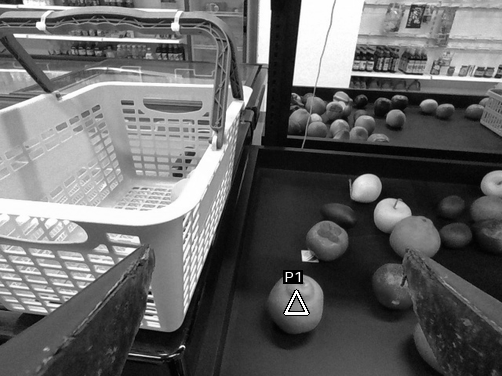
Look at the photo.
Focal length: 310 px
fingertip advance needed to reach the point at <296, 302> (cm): 25.3
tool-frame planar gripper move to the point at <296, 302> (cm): 6.2 right, 32.0 down
